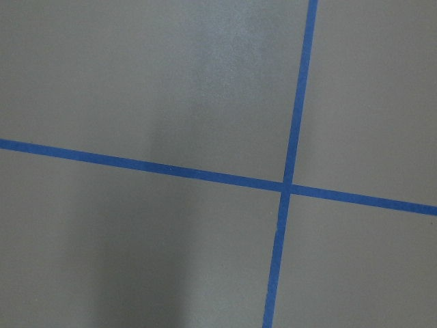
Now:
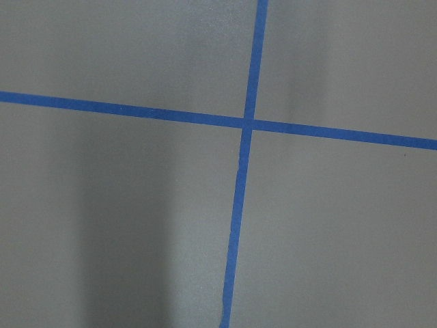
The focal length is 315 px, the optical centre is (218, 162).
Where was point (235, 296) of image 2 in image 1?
out of view
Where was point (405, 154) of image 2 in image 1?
[434, 223]
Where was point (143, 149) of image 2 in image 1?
[187, 207]
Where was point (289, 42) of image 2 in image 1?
[325, 116]
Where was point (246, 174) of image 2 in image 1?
[283, 236]
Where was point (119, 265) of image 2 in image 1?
[154, 323]
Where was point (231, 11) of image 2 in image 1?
[273, 88]
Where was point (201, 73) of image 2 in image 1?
[245, 140]
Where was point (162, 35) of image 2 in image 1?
[211, 105]
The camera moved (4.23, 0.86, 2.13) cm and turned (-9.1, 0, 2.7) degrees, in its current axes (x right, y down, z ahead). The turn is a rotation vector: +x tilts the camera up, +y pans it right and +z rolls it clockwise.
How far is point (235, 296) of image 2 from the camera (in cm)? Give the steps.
Match in image 1: out of view, so can't triangulate
Estimated depth ≈ 32.2 cm
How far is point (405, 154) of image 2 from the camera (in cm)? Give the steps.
Match in image 1: (434, 223)
Lens distortion: small
Without the rotation = (434, 223) rotated by (9.1, 0, -2.7) degrees = (432, 162)
Disparity in x = 432 - 405 = 27 px
Pixels from centre = 432 - 218 = 214 px
Depth = (focal length · move right - pixels from centre · move ahead) / disparity = (315 · 4.23 - 214 · 2.13) / 27 = (1332.45 - 455.82) / 27 = 876.63 / 27 = 32.5 cm
